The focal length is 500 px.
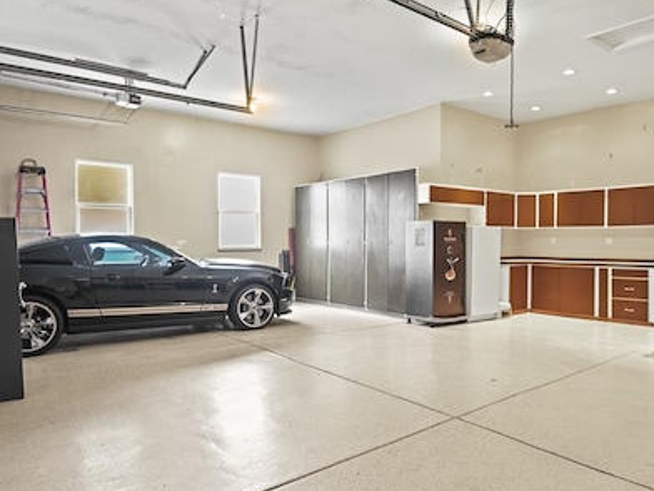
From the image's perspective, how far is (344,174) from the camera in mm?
10336

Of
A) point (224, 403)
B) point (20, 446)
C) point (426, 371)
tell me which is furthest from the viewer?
point (426, 371)

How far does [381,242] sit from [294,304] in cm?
262

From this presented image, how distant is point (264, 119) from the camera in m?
9.55

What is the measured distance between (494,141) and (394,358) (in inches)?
220

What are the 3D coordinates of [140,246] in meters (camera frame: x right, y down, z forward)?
(-2.24, 0.02, 6.36)

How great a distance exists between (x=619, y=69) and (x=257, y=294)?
5.78 m

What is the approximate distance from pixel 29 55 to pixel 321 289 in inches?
238

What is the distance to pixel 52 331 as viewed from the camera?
5786mm

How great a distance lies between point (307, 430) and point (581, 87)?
666 centimetres

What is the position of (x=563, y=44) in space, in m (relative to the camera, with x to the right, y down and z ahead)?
(2.77, -2.34, 5.69)

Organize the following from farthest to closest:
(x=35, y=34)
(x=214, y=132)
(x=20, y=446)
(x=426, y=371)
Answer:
(x=214, y=132) → (x=35, y=34) → (x=426, y=371) → (x=20, y=446)

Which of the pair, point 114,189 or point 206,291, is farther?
point 114,189

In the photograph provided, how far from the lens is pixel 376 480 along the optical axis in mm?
2484

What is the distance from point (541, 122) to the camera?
30.2ft

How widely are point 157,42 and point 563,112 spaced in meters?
6.67

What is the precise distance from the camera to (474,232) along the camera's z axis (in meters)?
7.52

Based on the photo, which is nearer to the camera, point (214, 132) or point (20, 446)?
point (20, 446)

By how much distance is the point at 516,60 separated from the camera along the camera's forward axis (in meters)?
6.28

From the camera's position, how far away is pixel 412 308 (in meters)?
7.59

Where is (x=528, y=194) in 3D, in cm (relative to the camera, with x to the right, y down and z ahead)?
(381, -95, 914)

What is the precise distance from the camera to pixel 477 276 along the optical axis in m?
7.60

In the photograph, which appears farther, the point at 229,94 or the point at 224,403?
the point at 229,94
